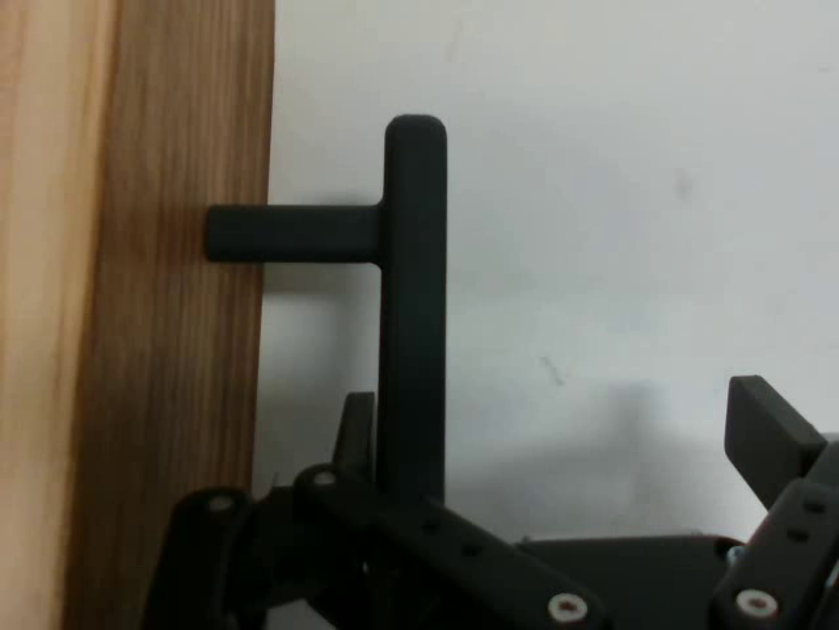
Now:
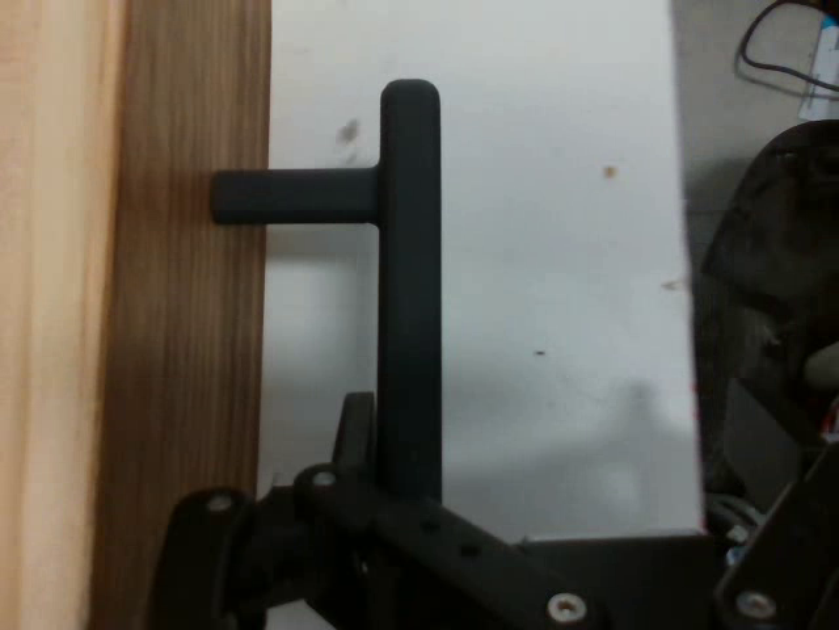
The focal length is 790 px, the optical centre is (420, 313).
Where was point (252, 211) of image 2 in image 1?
moved
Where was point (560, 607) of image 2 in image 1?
on the gripper
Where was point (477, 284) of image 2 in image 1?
out of view
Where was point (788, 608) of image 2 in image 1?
on the gripper
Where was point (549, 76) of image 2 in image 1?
out of view
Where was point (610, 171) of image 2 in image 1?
out of view
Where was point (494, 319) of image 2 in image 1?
out of view
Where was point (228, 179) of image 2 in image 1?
moved
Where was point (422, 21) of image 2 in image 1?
out of view
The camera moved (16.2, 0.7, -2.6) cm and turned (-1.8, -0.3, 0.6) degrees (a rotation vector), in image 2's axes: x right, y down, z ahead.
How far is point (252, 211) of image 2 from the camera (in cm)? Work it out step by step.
Match in image 1: it moved, so can't triangulate
Depth ≈ 18.2 cm
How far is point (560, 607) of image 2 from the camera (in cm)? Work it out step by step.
Match in image 1: it moves with the camera, so can't triangulate
Depth ≈ 9.5 cm
